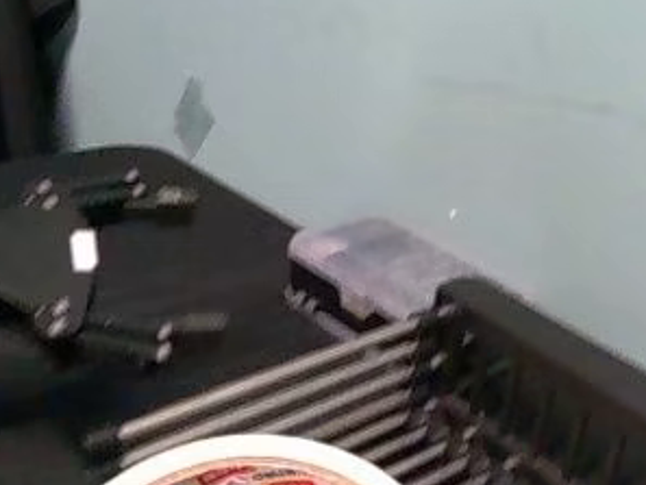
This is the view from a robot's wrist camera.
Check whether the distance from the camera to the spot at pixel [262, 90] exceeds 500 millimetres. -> yep
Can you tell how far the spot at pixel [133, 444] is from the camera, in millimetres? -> 367 millimetres
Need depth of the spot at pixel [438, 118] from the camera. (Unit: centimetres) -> 59.6 centimetres
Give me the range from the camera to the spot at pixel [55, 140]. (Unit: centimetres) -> 116.7 centimetres
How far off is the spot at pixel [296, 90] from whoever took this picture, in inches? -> 28.3 inches
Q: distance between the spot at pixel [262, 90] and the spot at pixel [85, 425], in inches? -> 14.4 inches
